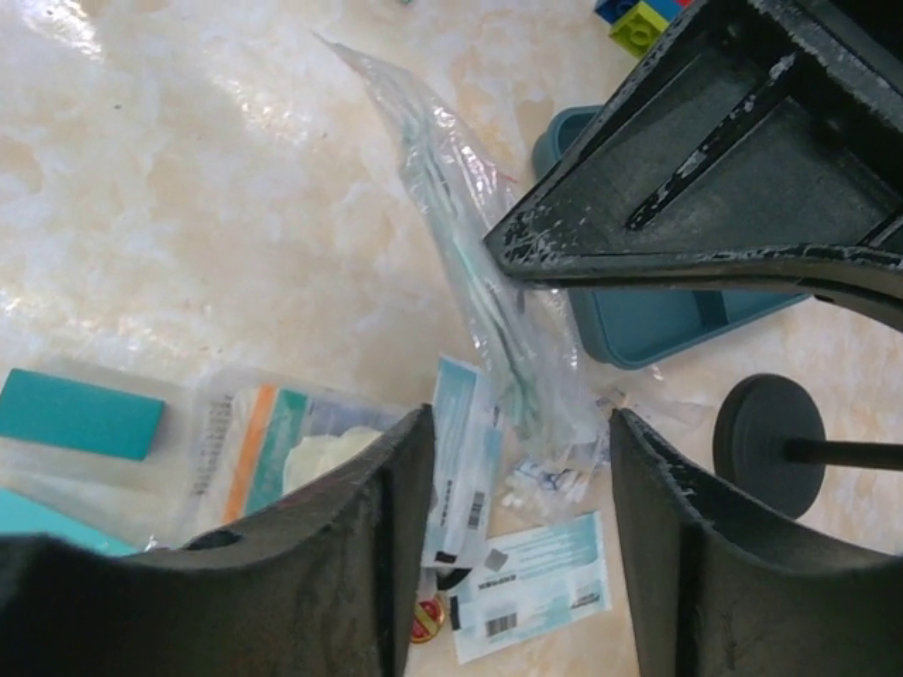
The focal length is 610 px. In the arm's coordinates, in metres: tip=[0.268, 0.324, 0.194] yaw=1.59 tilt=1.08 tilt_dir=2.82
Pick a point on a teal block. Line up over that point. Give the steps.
Teal block: pixel (57, 412)
Going straight down, the gripper lands at: (332, 417)
Error right in the picture ≈ -0.106 m
Error up in the picture ≈ 0.003 m
Picture right, in the arm's axes = (cos(yaw), sin(yaw)) = (cos(1.59), sin(1.59)) = (-0.019, 1.000)
Picture up, in the arm's axes = (-sin(yaw), cos(yaw)) = (-1.000, -0.019)
Move = error right × picture right + error up × picture up = -0.106 × (-0.019, 1.000) + 0.003 × (-1.000, -0.019) = (-0.001, -0.106) m
Target = tip + move = (0.268, 0.324) + (-0.001, -0.106) = (0.267, 0.218) m
Length of the move = √((-0.001)² + (-0.106)²) = 0.106 m
Lined up before moving (within 0.02 m)? 0.106 ≥ 0.02, so no
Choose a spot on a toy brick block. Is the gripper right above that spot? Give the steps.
Toy brick block: pixel (635, 31)
Going straight down, the gripper lands at: (332, 417)
Error right in the picture ≈ 0.180 m
Error up in the picture ≈ 0.255 m
Picture right, in the arm's axes = (cos(yaw), sin(yaw)) = (cos(1.59), sin(1.59)) = (-0.019, 1.000)
Picture up, in the arm's axes = (-sin(yaw), cos(yaw)) = (-1.000, -0.019)
Move = error right × picture right + error up × picture up = 0.180 × (-0.019, 1.000) + 0.255 × (-1.000, -0.019) = (-0.258, 0.175) m
Target = tip + move = (0.268, 0.324) + (-0.258, 0.175) = (0.010, 0.499) m
Length of the move = √((-0.258)² + 0.175²) = 0.312 m
Lined up (within 0.02 m)? 0.312 ≥ 0.02, so no
